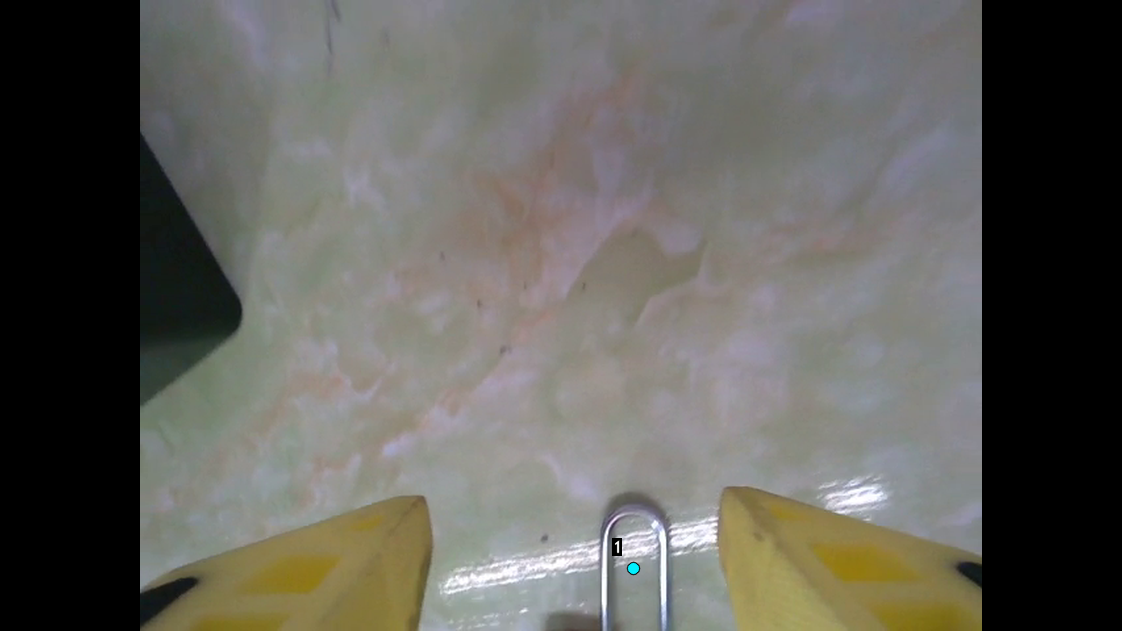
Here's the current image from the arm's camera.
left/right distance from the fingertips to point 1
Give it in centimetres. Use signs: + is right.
2.3

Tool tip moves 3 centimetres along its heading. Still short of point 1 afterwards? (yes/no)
Yes.

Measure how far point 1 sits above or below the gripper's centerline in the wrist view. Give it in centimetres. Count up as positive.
-8.7

